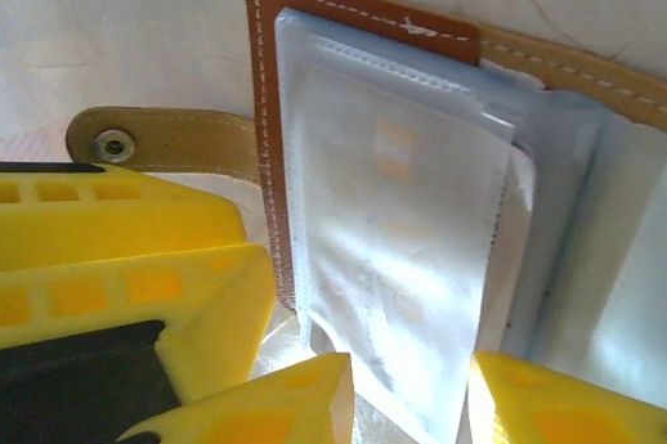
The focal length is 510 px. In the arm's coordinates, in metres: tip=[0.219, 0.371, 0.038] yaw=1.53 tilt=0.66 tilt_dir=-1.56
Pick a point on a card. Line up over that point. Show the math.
Card: at (395, 251)
Where the gripper would land: (451, 334)
Gap right in the image ~ -0.015 m
Gap up in the image ~ 0.013 m
Image right, in the arm's axes = (cos(yaw), sin(yaw)) = (cos(1.53), sin(1.53)) = (0.041, 0.999)
Image up, in the arm's axes = (-sin(yaw), cos(yaw)) = (-0.999, 0.041)
Move = gap right * image right + gap up * image up = -0.015 * (0.041, 0.999) + 0.013 * (-0.999, 0.041) = (-0.014, -0.014) m
Target = tip + move = (0.219, 0.371) + (-0.014, -0.014) = (0.205, 0.357) m
Length of the move = sqrt((-0.014)**2 + (-0.014)**2) = 0.01980 m
Lined up to begin with (within 0.02 m)? 0.01980 < 0.02, so yes
